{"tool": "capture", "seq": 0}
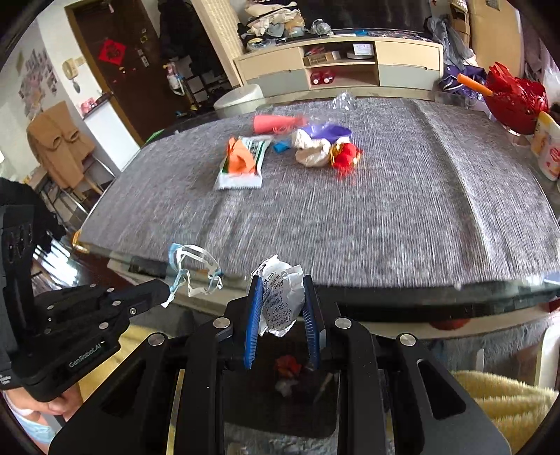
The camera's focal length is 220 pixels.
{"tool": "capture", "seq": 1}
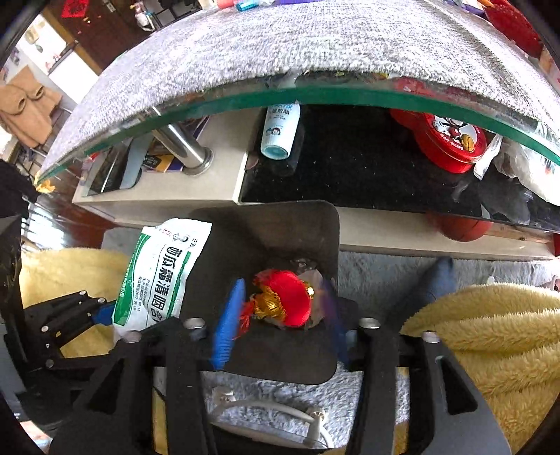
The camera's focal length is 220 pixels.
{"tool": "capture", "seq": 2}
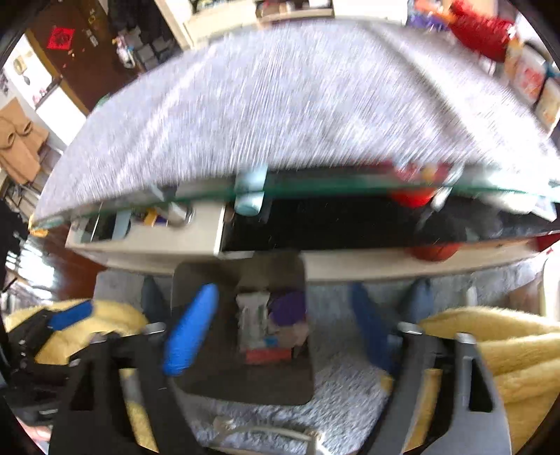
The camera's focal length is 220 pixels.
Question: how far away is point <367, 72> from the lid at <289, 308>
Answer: 407 mm

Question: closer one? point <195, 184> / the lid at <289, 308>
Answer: point <195, 184>

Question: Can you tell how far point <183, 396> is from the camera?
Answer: 393 mm

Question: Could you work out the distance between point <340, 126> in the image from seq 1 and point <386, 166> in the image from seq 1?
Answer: 87 mm

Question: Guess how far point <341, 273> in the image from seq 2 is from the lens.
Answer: 410 mm

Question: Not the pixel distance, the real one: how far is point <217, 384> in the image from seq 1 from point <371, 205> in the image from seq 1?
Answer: 487 mm

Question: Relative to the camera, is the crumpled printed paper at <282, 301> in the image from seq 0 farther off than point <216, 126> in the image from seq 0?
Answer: no

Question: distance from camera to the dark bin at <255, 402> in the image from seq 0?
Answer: 383 mm

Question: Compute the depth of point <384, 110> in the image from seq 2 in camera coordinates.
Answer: 124 mm

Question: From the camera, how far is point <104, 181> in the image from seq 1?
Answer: 348 mm

